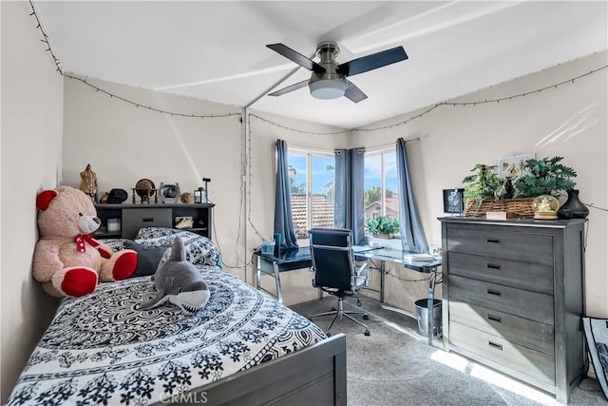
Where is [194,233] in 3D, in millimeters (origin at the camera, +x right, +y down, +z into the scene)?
(-1086, 301, 2824)

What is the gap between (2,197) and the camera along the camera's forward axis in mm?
1205

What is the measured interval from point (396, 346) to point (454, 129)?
2338 millimetres

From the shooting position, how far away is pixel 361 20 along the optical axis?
1.83 m

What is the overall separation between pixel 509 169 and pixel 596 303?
123cm

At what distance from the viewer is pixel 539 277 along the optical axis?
2053 millimetres

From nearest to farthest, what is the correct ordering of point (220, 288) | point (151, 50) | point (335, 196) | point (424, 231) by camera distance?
point (220, 288) < point (151, 50) < point (424, 231) < point (335, 196)

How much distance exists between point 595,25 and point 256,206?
10.8 feet

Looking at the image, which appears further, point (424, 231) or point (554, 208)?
point (424, 231)

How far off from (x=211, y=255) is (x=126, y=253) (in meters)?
0.68

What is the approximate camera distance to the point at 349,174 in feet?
13.8

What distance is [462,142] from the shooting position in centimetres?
307

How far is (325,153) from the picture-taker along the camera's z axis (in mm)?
4219

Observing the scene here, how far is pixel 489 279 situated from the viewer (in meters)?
2.32

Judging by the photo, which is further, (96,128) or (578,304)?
(96,128)

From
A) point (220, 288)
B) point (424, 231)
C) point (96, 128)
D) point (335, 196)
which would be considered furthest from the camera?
point (335, 196)

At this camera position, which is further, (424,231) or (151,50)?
(424,231)

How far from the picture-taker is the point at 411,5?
169 cm

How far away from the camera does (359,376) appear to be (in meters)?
2.23

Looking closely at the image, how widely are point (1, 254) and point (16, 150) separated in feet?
1.65

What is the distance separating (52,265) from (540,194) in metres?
3.40

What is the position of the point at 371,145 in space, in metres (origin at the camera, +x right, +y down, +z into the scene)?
(0.98, -0.82, 4.10)

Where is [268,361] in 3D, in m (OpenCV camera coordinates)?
(-0.14, 0.62, 1.12)
